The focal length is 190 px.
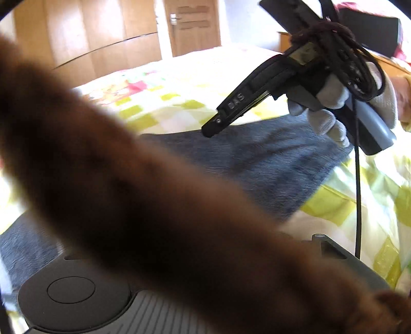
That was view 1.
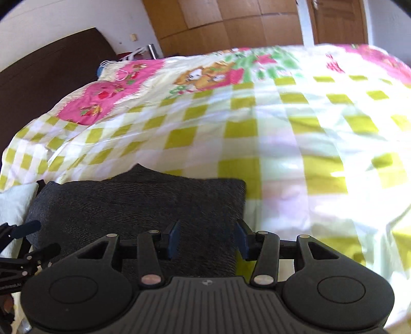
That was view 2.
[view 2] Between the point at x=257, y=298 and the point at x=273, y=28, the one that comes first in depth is the point at x=257, y=298.
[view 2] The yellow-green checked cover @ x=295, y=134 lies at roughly 0.26 meters from the camera.
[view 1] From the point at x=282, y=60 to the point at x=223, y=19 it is 3.37 meters.
